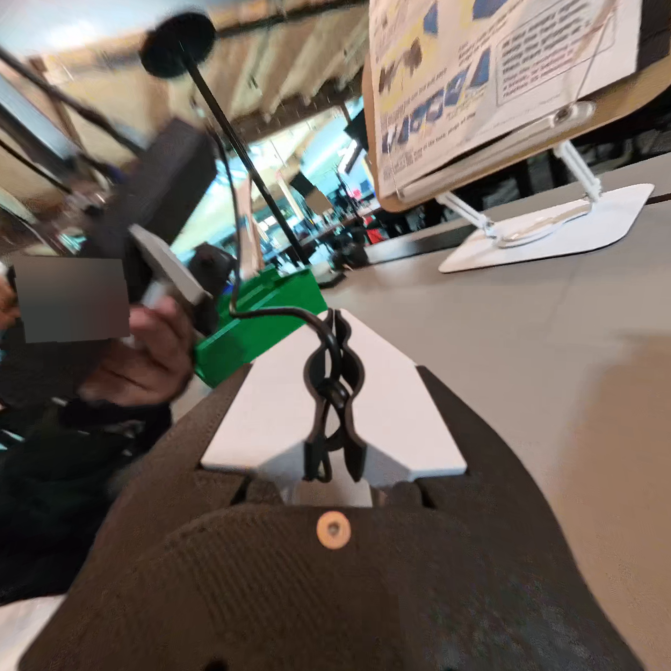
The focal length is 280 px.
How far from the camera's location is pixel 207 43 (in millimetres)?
1463

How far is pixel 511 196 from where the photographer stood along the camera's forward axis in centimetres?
273.3

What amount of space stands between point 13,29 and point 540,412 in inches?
111.12

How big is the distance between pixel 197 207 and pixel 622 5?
0.34 meters

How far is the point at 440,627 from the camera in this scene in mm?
40

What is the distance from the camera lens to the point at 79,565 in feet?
1.01

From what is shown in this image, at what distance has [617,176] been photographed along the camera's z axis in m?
0.42

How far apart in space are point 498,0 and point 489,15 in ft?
0.03

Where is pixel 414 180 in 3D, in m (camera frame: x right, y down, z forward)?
(0.106, -0.209, 0.380)

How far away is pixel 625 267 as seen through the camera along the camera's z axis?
0.26 meters

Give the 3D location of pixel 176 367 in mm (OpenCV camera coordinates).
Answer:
(-125, 25, 221)

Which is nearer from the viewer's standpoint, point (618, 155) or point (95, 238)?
point (95, 238)

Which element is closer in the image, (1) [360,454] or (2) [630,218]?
(1) [360,454]

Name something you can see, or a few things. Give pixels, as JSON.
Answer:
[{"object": "bunched thin black cable", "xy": [336, 359]}]

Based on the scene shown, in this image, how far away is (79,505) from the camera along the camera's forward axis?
0.33m

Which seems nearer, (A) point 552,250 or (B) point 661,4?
(B) point 661,4

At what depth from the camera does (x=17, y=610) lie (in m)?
0.21

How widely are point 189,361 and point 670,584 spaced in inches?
11.41
